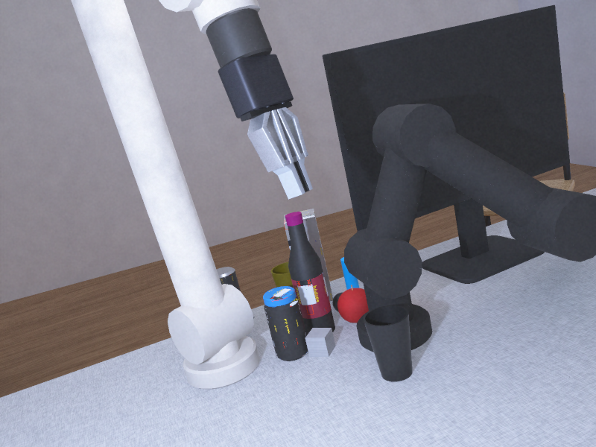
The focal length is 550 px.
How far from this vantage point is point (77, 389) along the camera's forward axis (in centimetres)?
103.2

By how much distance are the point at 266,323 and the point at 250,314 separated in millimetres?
181

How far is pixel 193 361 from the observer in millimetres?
933

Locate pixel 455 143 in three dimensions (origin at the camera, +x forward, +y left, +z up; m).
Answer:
(0.842, -0.239, 0.122)

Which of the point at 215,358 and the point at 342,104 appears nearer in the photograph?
the point at 215,358

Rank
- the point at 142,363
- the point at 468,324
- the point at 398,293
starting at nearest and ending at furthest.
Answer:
the point at 398,293, the point at 468,324, the point at 142,363

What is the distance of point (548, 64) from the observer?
1.193 meters

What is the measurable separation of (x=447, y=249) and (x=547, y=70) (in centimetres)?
44.8

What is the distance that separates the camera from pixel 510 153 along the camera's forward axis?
118.7 cm

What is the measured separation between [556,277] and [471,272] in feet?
0.513

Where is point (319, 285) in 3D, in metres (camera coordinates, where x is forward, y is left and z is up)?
(0.999, -0.040, -0.112)

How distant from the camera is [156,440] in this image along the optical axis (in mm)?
816

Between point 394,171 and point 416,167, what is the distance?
0.035 metres

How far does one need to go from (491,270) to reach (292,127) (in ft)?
1.994

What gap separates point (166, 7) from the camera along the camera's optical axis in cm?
65.4

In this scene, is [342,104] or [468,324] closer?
[468,324]

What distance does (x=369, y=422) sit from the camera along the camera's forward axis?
74.7 centimetres

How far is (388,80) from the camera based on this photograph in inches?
41.01

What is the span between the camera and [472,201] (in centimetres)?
117.8

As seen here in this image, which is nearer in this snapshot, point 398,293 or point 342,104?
point 398,293

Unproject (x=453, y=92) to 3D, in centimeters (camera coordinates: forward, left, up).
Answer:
(110.4, -30.9, 26.2)

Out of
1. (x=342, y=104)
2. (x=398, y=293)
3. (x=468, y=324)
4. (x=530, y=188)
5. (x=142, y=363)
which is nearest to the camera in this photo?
(x=530, y=188)

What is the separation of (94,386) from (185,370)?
21.3 cm
